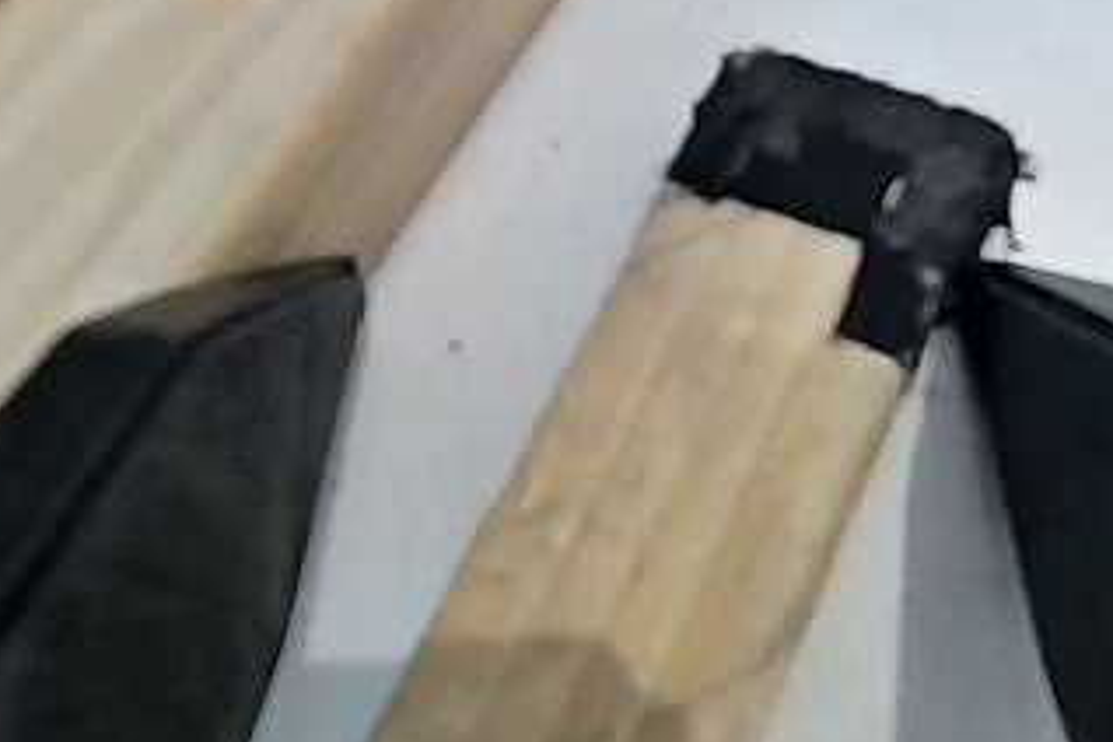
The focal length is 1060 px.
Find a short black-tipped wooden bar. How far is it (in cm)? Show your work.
Pixel: (621, 586)
Edges: (485, 521), (790, 670)
Size in the image = sqrt((790 - 485)**2 + (670 - 521)**2) = 339 px
Physical size ~ 2.6 cm
Depth = focal length * physical size / size in the image = 1060 * 2.6 / 339 = 8.1 cm
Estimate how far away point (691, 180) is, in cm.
9.4
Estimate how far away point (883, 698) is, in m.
0.089
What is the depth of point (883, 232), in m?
0.090
